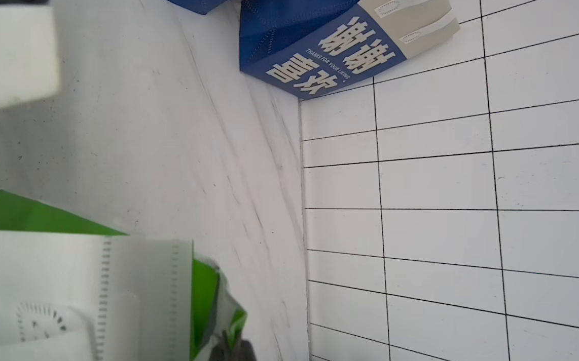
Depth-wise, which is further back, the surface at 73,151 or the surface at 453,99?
surface at 453,99
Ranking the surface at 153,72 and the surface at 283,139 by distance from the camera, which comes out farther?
surface at 283,139
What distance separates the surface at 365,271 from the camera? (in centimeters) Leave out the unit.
65.1
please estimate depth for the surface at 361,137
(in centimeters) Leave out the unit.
65.3
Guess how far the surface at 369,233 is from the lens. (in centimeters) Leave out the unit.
64.8
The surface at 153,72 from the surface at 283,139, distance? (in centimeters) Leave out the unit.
28.5
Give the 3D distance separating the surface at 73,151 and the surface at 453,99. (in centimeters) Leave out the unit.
54.5
